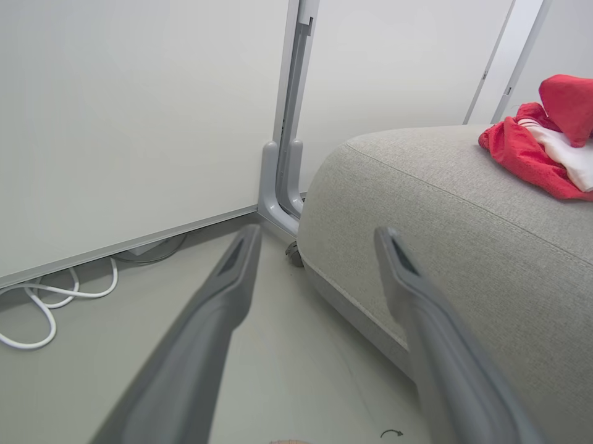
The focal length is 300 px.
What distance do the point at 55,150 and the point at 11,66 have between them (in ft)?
0.368

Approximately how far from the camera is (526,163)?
0.322 m

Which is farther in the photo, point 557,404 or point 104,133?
point 104,133

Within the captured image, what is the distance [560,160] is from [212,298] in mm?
408

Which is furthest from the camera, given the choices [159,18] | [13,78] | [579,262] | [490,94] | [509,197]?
[490,94]

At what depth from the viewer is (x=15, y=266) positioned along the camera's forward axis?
0.480 m

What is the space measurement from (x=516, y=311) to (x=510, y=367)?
63 mm

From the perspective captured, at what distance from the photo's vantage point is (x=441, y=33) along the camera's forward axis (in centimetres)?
88.1

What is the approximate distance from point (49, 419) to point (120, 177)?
343 mm

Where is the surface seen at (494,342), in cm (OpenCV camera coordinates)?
(21.1, 13.0, 30.3)

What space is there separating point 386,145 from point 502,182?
0.541ft

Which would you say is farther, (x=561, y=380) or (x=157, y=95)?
(x=157, y=95)

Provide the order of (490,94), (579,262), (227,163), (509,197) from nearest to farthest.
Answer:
1. (579,262)
2. (509,197)
3. (227,163)
4. (490,94)

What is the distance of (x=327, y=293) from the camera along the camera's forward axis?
529 millimetres

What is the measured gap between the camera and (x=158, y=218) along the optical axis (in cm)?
59.9

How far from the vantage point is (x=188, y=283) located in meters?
0.618

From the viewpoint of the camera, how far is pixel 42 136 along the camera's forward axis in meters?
0.421

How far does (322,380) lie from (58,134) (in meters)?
0.521

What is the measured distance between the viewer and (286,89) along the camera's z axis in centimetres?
64.2

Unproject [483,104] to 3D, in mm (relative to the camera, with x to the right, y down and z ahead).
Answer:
(852, -537, 1271)

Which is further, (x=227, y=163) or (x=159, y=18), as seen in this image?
(x=227, y=163)

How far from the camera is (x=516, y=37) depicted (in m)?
1.080

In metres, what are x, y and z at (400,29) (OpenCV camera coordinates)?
(0.278, -0.517, 0.762)
